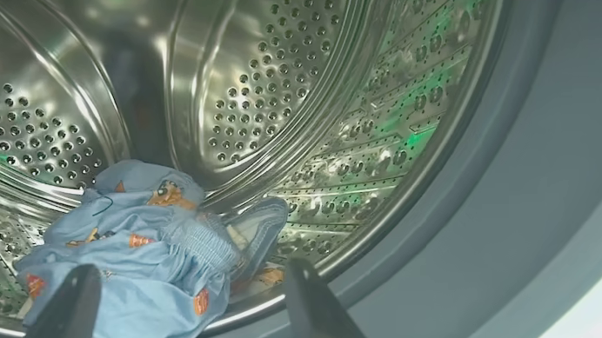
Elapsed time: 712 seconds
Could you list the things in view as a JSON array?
["perforated metal drum", "light blue patterned fabric", "grey rim around the opening", "two dark gripper fingers"]
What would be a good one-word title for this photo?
Laundry
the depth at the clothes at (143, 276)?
about 8.2 inches
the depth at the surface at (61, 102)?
about 15.4 inches
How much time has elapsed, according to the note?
712 seconds
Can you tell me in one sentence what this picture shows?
Light blue fabric with orange printed designs lies in a shiny perforated metal drum, with two dark gripper fingers reaching in from the bottom edge.
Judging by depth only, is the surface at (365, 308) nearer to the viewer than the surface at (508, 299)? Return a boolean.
false
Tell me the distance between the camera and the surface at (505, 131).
about 6.6 inches
